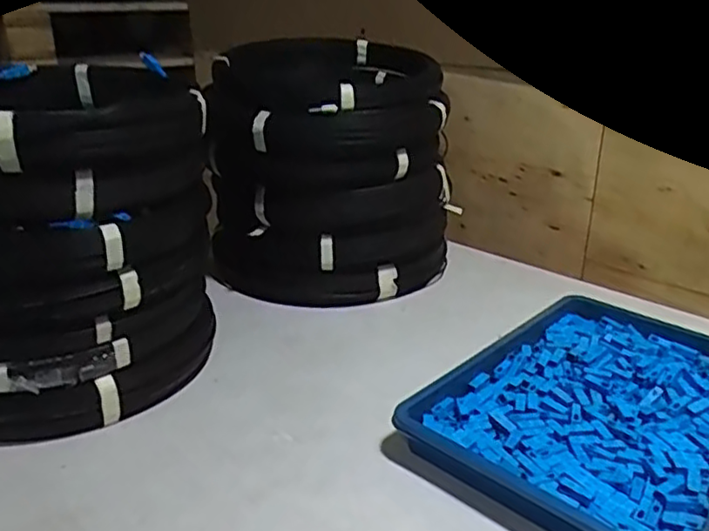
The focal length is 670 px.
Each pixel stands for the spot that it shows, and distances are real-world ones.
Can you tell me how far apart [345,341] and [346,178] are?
0.592 feet

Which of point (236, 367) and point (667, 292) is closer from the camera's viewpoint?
point (236, 367)

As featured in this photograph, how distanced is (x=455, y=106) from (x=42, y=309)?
71.1cm

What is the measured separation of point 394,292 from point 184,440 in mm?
336

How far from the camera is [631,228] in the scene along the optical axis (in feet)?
3.000

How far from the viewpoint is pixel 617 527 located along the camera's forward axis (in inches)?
17.72

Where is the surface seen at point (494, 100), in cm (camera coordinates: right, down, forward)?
(20.8, -24.5, 99.1)

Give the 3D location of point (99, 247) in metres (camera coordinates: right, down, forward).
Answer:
(-0.191, -0.013, 0.500)

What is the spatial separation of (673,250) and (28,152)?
766 millimetres

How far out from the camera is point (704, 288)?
856 millimetres

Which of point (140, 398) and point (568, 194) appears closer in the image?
point (140, 398)

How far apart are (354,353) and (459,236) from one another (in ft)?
1.506

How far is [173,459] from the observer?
1.705ft

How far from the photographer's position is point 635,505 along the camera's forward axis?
18.54 inches

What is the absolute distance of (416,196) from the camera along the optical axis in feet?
2.563

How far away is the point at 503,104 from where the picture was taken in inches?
38.76

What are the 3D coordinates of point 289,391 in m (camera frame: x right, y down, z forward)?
(-0.062, 0.120, 0.636)

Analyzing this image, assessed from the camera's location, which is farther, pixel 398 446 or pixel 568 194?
pixel 568 194

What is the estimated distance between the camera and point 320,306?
0.786 m

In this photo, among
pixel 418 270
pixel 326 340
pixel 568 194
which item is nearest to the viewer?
pixel 326 340

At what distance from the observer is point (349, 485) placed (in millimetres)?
519

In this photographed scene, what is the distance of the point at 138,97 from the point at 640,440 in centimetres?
48.1

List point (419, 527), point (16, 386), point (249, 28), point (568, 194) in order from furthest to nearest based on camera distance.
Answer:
point (249, 28)
point (568, 194)
point (16, 386)
point (419, 527)
